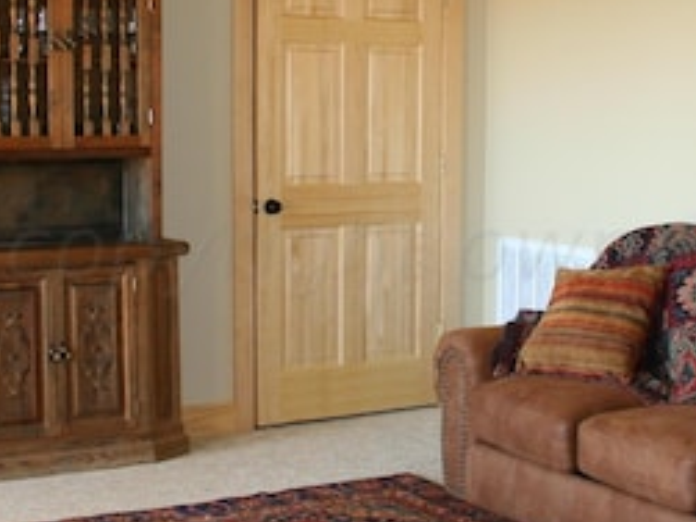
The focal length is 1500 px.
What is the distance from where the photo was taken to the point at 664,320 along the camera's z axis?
4985 millimetres

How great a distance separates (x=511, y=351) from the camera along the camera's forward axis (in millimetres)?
5111

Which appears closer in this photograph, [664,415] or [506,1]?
[664,415]

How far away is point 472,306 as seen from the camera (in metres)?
7.00

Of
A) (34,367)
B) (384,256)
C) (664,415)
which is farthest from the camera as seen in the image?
(384,256)

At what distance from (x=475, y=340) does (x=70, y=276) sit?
154 centimetres

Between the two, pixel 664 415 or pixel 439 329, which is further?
pixel 439 329

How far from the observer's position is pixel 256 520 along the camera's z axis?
4.94 meters

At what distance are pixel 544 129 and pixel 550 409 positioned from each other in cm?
214

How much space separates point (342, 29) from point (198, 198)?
99 centimetres

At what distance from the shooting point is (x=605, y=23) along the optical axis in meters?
6.11

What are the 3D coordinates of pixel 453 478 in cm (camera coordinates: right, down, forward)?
(37, 76, 523)

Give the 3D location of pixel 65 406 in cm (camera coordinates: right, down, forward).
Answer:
(-105, 54, 558)

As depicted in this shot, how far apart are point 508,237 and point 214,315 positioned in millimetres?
1402

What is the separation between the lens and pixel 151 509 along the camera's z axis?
200 inches

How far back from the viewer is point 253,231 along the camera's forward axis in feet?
21.0

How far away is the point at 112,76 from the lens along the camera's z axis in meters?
5.68

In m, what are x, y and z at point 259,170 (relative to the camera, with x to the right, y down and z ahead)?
(-0.38, -0.38, 6.39)

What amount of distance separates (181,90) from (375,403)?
5.49 ft

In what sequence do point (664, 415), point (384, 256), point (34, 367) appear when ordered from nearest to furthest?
point (664, 415), point (34, 367), point (384, 256)

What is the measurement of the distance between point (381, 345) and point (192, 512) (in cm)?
191

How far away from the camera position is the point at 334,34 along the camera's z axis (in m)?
6.50

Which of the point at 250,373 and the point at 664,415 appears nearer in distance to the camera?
the point at 664,415
